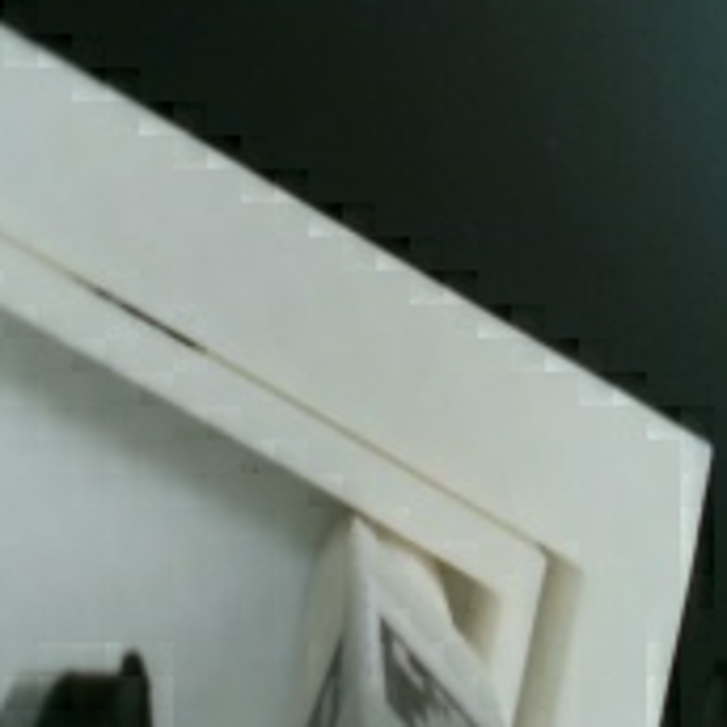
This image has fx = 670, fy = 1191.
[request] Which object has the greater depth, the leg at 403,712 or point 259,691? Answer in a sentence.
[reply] Comparing how far the leg at 403,712 and point 259,691 are from the camera, the farther is point 259,691.
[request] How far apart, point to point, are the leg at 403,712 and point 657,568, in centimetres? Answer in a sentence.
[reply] The straight-line distance between the leg at 403,712 and point 657,568 is 6.2 cm.
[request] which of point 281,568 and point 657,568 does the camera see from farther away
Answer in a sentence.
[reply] Of point 281,568 and point 657,568, the more remote from the camera is point 281,568.
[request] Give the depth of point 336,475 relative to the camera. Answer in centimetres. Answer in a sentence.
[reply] The range from the camera to point 336,475 is 12.2 cm.
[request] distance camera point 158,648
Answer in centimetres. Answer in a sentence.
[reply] From the look of it, point 158,648 is 15.0 cm from the camera.
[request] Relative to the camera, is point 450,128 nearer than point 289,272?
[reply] no
